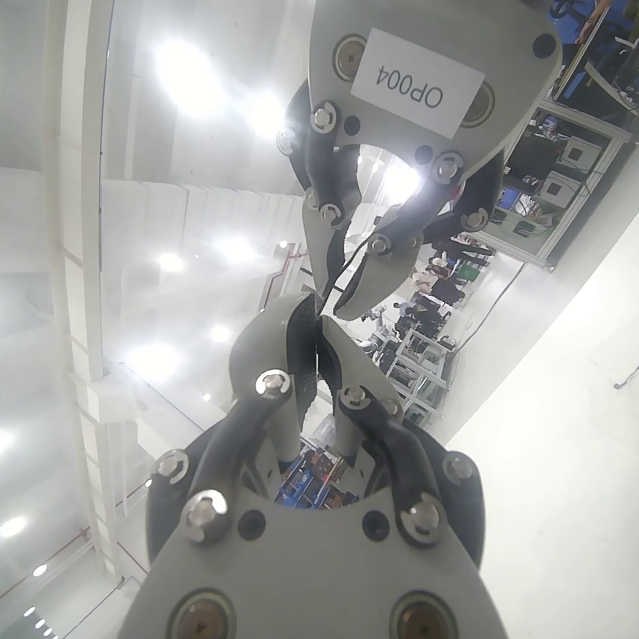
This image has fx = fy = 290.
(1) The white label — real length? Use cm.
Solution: 4
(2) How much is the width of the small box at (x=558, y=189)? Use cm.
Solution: 27
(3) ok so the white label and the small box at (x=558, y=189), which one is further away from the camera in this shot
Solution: small box
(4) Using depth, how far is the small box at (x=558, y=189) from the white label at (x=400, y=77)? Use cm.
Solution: 328
